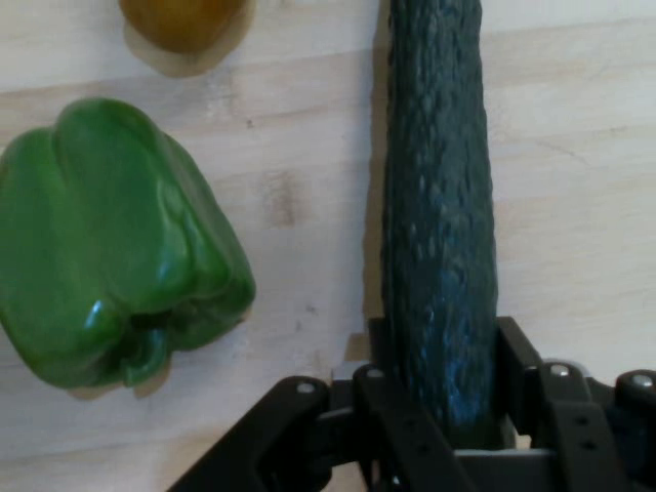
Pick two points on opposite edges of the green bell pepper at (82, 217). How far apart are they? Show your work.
Real size ≈ 8.3 cm
Edges: (31, 130), (167, 361)
Size in the image = √((167 - 31)² + (361 - 130)²) = 268 px
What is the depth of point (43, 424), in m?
0.218
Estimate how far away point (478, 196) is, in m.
0.172
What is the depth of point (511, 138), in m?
0.248
